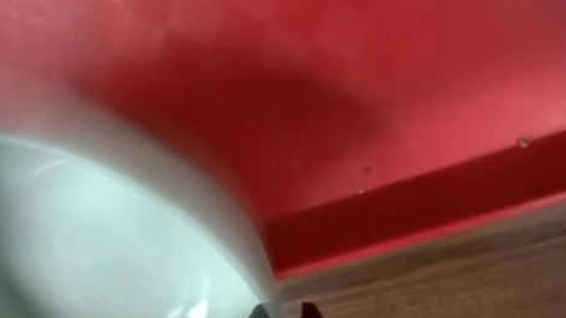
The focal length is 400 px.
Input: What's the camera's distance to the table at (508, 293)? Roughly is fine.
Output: 151 millimetres
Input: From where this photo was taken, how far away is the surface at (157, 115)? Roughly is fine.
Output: 121 millimetres
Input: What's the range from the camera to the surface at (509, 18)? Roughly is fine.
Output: 107 millimetres
